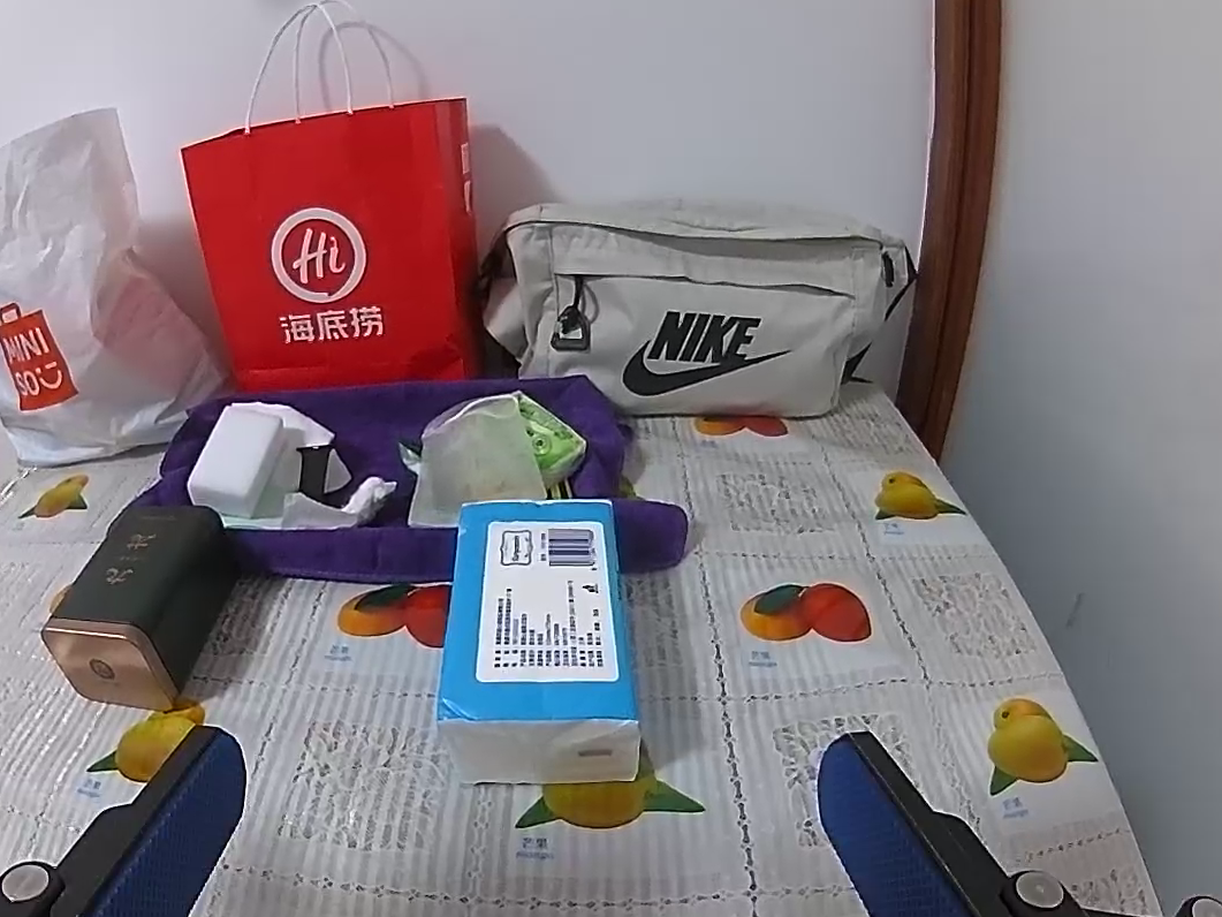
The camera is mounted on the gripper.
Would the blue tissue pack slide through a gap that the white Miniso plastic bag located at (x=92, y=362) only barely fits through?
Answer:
Yes.
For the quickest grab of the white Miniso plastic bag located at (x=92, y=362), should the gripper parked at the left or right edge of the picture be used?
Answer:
Left.
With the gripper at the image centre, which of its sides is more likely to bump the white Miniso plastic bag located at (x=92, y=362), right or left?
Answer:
Left.
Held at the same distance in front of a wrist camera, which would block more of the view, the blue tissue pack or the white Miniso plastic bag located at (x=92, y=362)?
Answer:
The white Miniso plastic bag.
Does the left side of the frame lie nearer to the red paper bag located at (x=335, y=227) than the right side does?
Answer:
Yes.
